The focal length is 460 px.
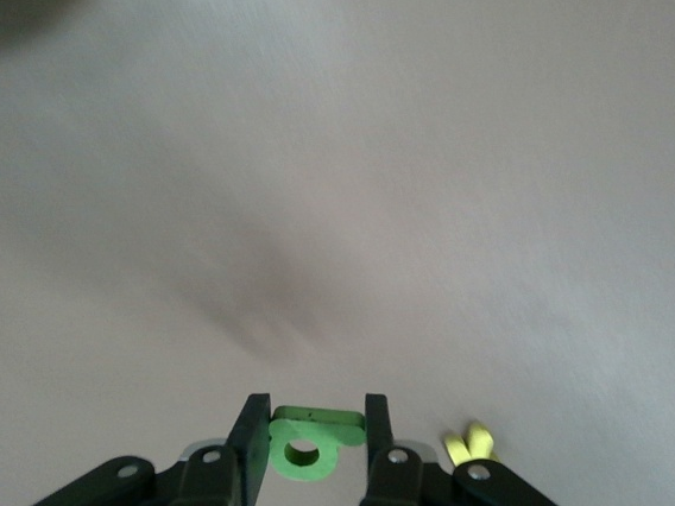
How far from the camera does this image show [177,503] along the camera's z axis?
9.2cm

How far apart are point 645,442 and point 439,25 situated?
0.219m

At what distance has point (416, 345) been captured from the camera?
0.716ft

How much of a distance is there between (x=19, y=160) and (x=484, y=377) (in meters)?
0.242

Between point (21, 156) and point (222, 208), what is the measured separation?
97mm

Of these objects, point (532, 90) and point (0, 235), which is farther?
point (0, 235)

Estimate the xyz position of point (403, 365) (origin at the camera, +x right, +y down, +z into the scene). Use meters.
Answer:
(0.032, 0.054, 0.220)

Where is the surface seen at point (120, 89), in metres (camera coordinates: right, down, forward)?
(-0.097, -0.073, 0.209)

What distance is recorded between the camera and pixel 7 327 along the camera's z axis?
230mm

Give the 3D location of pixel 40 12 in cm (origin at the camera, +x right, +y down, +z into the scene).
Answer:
(-13.0, -10.6, 20.6)

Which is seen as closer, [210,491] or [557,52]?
[210,491]

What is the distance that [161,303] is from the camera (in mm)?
223

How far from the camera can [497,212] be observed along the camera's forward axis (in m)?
0.207

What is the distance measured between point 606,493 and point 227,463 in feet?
0.679

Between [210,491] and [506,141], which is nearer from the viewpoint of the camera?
[210,491]

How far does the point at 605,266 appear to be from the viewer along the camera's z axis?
8.14 inches

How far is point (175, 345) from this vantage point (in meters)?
0.226

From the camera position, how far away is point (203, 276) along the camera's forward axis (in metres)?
0.220

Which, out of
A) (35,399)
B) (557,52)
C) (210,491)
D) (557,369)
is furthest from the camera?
(35,399)

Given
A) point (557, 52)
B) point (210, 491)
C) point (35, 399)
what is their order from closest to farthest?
point (210, 491) → point (557, 52) → point (35, 399)

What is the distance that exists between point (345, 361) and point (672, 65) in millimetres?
193

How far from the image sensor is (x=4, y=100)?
8.38 inches

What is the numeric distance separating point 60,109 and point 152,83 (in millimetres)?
45
